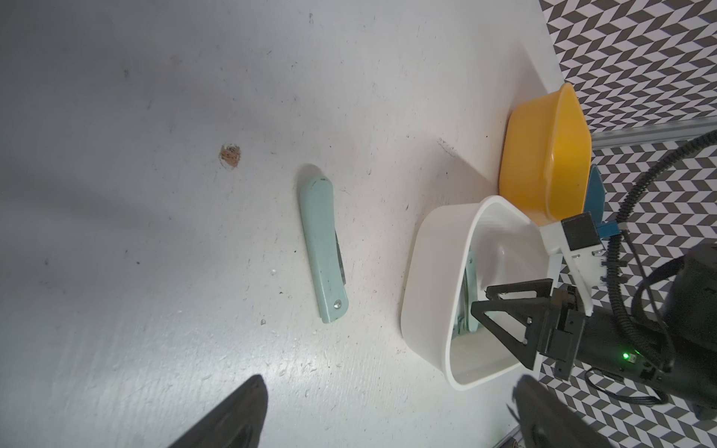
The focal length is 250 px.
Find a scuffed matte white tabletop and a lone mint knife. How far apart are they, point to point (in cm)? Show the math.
Scuffed matte white tabletop: pixel (155, 116), depth ≈ 11.9 cm
Lone mint knife: pixel (324, 248), depth ≈ 18.0 cm
Gap in the image plane ≈ 9.2 cm
Depth gap = 18.0 - 11.9 = 6.1 cm
Distance = √(gap in the image plane² + depth gap²) = √(9.2² + 6.1²) = 11.0 cm
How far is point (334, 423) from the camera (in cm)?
21.6
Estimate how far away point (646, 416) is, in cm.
58.4
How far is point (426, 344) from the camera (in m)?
0.227
